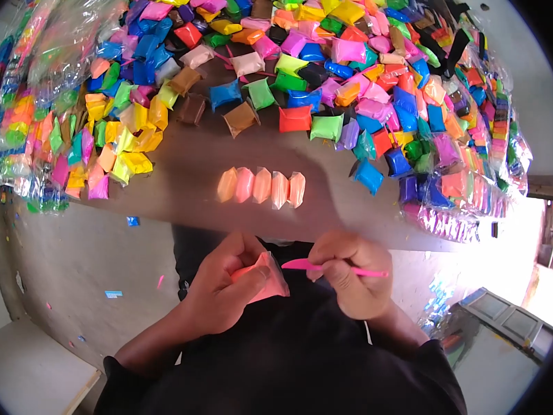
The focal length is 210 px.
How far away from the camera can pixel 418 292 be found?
1176 millimetres

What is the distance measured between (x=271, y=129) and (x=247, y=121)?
47mm

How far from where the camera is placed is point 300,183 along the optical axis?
1.042 ft

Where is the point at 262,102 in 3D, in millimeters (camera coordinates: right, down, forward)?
(-21, -176, 327)

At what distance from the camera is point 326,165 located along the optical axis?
1.215 ft

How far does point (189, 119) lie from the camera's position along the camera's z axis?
322mm

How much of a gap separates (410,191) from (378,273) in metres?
0.271

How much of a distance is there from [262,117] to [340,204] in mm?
207

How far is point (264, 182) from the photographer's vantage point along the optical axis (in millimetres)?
316

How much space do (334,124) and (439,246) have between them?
41.5cm

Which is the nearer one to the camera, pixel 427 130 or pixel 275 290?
pixel 275 290

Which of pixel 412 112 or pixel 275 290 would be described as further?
pixel 412 112

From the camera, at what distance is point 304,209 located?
1.243 feet

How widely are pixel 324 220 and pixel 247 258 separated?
0.193 meters

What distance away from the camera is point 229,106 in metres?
0.335

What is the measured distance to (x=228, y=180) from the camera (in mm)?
310

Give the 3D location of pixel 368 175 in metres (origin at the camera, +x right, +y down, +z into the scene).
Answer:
(0.168, -0.057, 0.357)

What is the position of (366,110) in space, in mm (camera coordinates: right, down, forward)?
(169, -175, 335)

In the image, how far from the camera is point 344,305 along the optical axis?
0.642 feet

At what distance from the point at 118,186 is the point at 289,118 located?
1.156 ft
